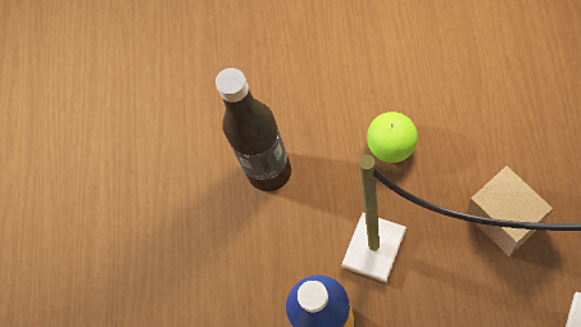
The bottle located at column 253, row 134 lies at roughly 78.0cm from the camera.
From the lens, the point at column 522, row 73 is about 93.8cm away.
The point at column 366, row 254 appears at a camera distance of 84.7cm.
